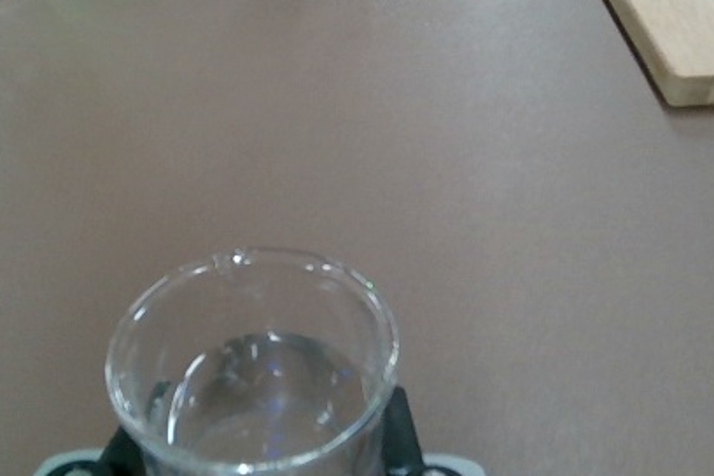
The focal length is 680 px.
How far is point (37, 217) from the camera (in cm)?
29.5
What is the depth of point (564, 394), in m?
0.200
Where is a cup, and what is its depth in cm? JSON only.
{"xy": [251, 370], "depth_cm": 16.2}
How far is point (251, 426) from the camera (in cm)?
15.7
